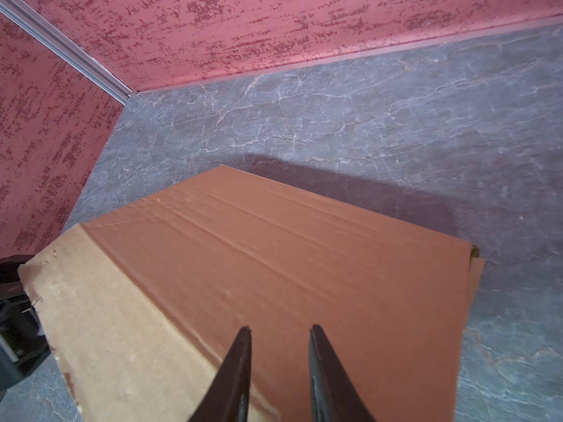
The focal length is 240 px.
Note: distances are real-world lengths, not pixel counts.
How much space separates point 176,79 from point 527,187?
64.4 cm

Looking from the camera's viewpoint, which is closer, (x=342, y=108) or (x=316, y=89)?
(x=342, y=108)

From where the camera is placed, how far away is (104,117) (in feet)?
2.117

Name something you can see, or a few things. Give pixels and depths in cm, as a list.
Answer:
- paper box [272,248]: 17.7 cm

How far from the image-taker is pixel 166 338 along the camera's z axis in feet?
0.420

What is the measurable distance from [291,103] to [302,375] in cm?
33.9

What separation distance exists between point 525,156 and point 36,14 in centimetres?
86.4

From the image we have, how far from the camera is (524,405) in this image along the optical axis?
17.3 cm

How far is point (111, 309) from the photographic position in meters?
0.148

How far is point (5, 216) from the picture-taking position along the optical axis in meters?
0.508

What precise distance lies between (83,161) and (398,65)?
74.9cm

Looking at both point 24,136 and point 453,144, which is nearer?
point 453,144

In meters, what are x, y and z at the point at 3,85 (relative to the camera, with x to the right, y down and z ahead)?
(-0.586, -0.247, 0.478)

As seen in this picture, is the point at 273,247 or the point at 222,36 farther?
the point at 222,36

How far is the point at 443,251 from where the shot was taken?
171 millimetres

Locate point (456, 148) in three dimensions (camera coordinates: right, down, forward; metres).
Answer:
(0.178, -0.060, 0.244)

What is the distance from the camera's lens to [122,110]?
0.680m

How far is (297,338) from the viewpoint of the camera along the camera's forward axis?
0.122 metres
